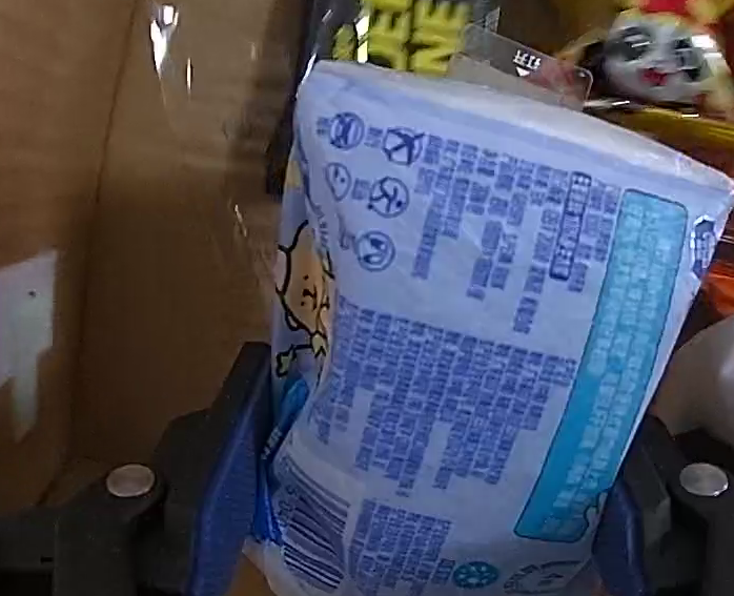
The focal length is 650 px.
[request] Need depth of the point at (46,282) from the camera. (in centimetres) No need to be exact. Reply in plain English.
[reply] The distance between the lens and the point at (46,282) is 16 centimeters.
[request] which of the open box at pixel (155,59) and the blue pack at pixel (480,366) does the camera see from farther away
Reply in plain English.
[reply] Of the open box at pixel (155,59) and the blue pack at pixel (480,366), the more remote from the camera is the open box.
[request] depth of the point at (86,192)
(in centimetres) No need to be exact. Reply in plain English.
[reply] The point at (86,192) appears at a camera distance of 18 centimeters.
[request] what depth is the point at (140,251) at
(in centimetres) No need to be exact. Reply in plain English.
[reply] From the lens, the point at (140,251) is about 20 centimeters away.
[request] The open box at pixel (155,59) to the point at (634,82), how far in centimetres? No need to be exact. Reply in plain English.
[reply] The estimated distance from the point at (634,82) to the open box at pixel (155,59) is 15 centimeters.
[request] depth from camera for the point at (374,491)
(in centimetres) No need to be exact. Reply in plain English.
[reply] In this image, the depth of the point at (374,491) is roughly 9 centimeters.
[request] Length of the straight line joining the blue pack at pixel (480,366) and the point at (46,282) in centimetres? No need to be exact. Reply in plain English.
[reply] The real-world distance between the blue pack at pixel (480,366) and the point at (46,282) is approximately 13 centimeters.
